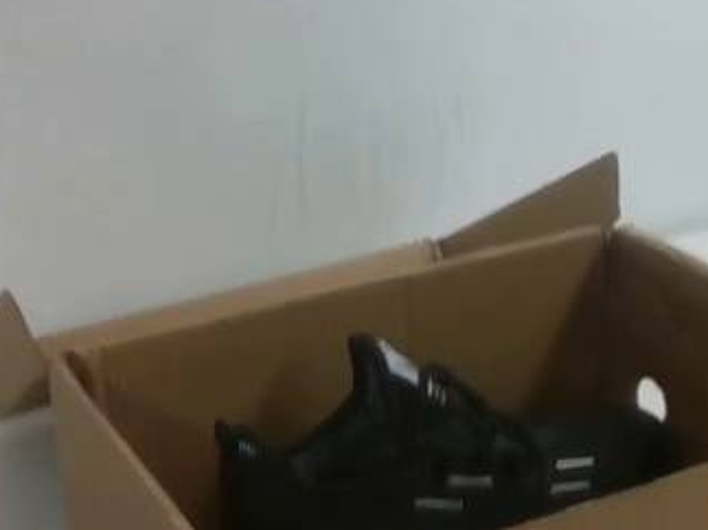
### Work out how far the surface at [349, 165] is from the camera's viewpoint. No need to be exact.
approx. 890mm

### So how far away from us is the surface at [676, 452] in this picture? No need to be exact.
approx. 699mm

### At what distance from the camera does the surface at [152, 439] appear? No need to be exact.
approx. 624mm

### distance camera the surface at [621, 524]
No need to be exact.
approx. 486mm

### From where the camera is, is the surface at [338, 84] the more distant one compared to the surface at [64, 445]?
yep

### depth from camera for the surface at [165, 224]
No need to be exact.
approx. 845mm

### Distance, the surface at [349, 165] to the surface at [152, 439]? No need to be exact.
approx. 319mm

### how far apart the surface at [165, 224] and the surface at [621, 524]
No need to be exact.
approx. 436mm

